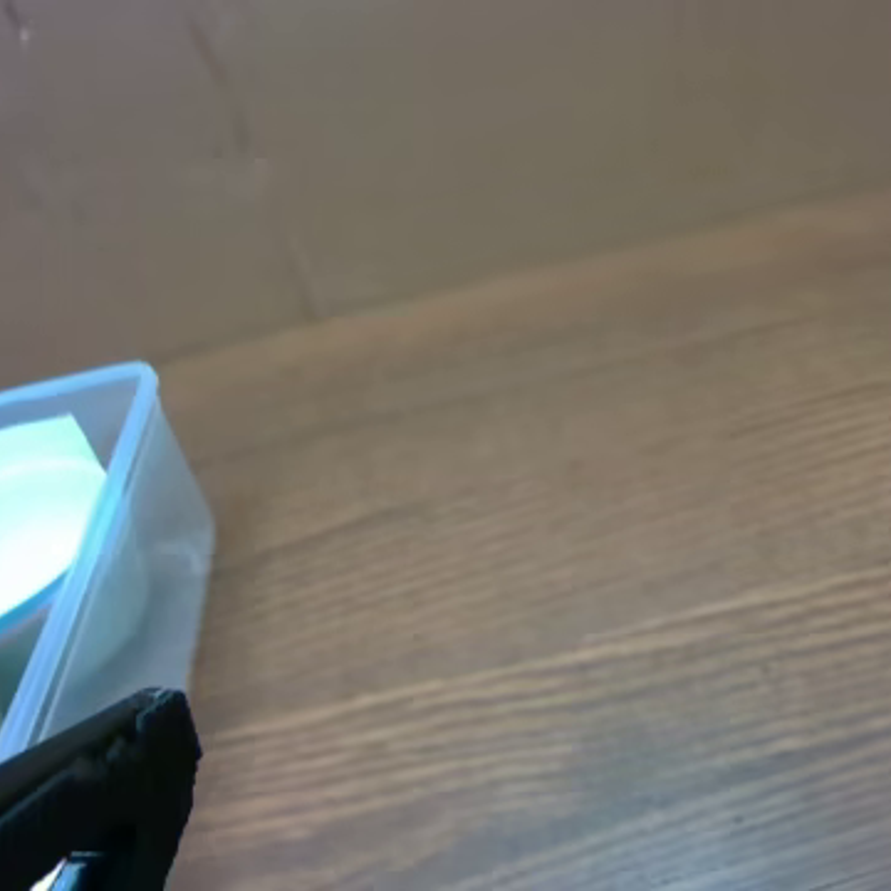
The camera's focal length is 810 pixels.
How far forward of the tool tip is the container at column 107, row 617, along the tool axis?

Only counting the approach direction, the container at column 107, row 617 is forward of the fingertip plane by 17 centimetres.

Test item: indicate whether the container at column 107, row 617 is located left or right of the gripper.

To center on the container at column 107, row 617, the arm must translate left.

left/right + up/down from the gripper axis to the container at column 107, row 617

The sideways and vertical offset from the gripper's axis to the container at column 107, row 617 is 17 centimetres to the left and 11 centimetres down.

